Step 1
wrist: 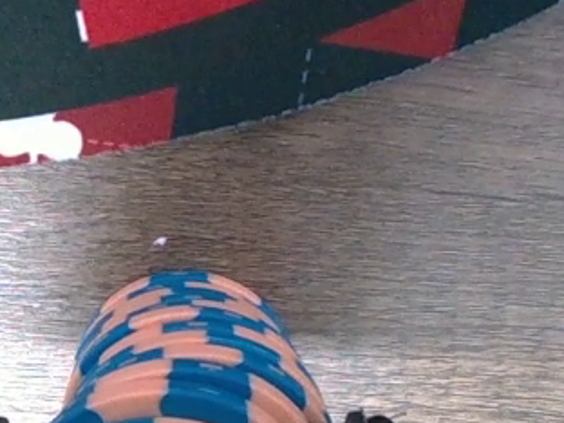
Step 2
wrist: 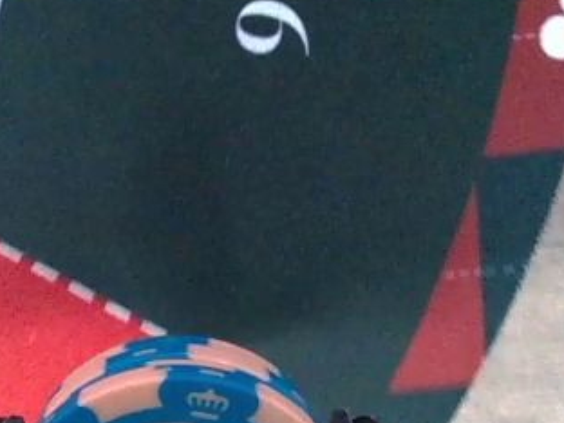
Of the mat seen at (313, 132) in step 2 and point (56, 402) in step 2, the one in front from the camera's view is point (56, 402) in step 2.
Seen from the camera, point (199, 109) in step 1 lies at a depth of 114 mm.
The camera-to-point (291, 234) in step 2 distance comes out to 132 mm.
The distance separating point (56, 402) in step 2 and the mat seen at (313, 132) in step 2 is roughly 68 mm.
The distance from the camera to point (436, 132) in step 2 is 133 mm.
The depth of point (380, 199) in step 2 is 133 mm.
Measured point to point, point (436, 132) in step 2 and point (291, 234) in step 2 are 32 mm apart.
